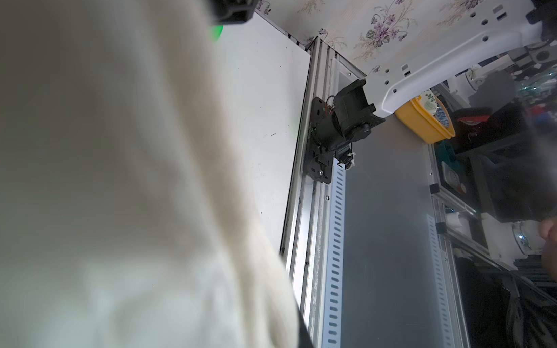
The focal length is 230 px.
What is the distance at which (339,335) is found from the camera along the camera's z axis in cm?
40.0

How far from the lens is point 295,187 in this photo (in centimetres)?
44.3

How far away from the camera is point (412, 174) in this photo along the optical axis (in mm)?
714

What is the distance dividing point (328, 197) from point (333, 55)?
1.372 feet

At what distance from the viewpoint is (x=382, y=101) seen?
0.37 meters

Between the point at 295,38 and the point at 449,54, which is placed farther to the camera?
the point at 295,38

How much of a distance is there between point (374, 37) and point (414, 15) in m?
0.10

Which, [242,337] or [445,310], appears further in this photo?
[445,310]

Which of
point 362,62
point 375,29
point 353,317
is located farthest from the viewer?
point 362,62

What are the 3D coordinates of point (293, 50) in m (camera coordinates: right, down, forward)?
(0.037, -0.294, 0.569)

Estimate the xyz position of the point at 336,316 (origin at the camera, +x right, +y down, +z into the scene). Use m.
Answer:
(0.100, 0.231, 0.408)

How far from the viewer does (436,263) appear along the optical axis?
0.64 meters

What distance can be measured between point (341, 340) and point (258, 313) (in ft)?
1.34

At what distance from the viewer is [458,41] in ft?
1.00

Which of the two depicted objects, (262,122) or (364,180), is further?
(364,180)

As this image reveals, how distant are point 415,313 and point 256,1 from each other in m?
0.64

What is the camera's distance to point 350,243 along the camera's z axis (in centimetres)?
47.9

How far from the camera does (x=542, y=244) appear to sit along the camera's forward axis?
727 mm

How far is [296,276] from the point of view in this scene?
388mm

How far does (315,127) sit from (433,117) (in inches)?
19.18

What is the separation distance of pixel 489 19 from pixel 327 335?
47.7 centimetres

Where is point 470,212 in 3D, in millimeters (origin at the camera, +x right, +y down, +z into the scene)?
(678, 124, 827)

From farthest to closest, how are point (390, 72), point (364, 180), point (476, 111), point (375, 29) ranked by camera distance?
point (476, 111) → point (375, 29) → point (364, 180) → point (390, 72)
